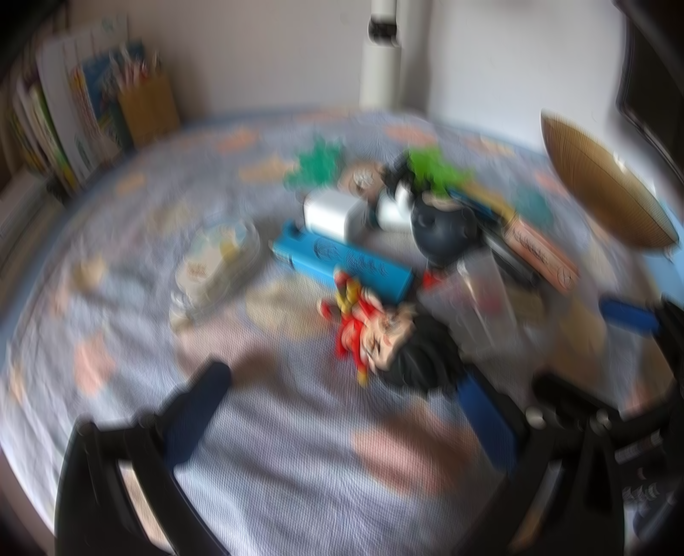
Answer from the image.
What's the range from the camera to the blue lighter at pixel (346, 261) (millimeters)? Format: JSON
{"estimate_mm": 135}

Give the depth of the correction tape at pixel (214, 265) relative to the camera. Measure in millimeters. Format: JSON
{"estimate_mm": 129}

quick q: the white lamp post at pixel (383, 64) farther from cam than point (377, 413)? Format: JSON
{"estimate": true}

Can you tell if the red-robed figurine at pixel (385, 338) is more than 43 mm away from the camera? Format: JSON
{"estimate": true}

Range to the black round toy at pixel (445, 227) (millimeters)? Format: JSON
{"estimate_mm": 124}

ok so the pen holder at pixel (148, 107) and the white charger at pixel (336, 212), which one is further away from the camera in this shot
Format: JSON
{"estimate": "pen holder"}

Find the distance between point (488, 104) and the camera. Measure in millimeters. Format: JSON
{"estimate_mm": 276}

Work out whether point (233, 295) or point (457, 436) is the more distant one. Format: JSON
{"estimate": "point (233, 295)"}

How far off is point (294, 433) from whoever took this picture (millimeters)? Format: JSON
{"estimate_mm": 95}

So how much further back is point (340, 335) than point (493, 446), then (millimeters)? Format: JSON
{"estimate_mm": 47}

